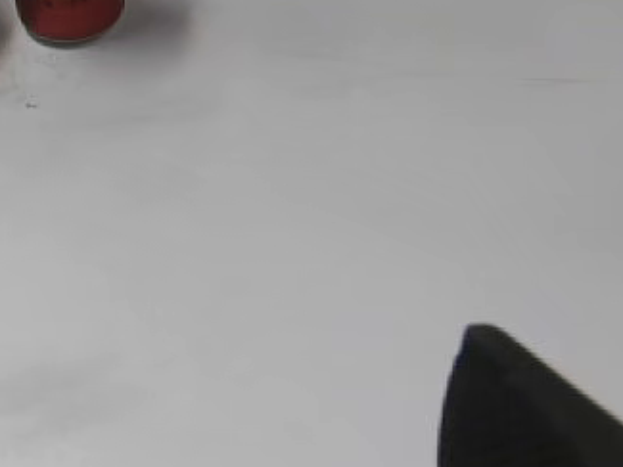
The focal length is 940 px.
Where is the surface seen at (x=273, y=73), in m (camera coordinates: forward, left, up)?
(0.459, 0.019, 0.078)

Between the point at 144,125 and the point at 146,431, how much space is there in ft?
0.51

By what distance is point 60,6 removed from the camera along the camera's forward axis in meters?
0.45

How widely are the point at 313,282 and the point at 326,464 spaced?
7.8 centimetres

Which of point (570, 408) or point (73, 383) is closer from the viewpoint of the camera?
point (570, 408)

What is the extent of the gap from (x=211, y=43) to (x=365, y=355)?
191mm

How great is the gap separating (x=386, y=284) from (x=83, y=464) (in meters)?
0.14

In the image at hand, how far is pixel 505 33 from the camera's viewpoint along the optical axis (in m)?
0.48

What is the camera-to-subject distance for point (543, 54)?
0.47 metres

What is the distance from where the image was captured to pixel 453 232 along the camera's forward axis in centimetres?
40.3

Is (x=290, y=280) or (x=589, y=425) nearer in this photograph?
(x=589, y=425)

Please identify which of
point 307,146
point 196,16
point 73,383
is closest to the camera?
point 73,383

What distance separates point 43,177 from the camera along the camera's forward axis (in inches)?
16.29

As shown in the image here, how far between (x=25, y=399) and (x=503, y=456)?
10.89 inches

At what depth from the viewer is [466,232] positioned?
0.40m

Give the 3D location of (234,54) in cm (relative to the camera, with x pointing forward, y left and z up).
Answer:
(46.7, 3.8, 9.0)

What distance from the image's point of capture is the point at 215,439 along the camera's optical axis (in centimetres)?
34.1

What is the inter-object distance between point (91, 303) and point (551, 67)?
0.25m

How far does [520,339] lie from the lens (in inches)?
14.66

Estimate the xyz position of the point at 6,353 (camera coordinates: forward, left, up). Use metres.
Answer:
(0.358, 0.119, -0.047)

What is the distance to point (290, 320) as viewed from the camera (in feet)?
1.23

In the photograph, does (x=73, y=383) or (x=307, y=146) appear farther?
(x=307, y=146)

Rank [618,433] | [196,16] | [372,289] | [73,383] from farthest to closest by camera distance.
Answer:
[196,16] → [372,289] → [73,383] → [618,433]
